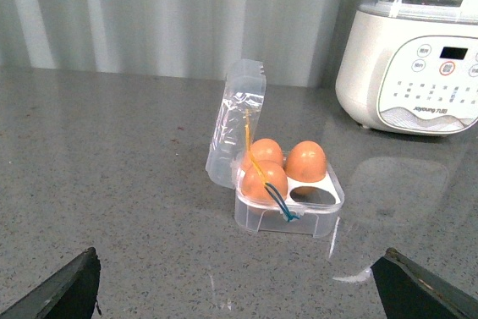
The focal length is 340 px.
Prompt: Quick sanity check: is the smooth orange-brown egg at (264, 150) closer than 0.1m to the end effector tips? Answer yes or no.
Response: no

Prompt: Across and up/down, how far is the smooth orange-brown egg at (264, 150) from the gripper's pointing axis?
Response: right 0.048m, then down 0.062m

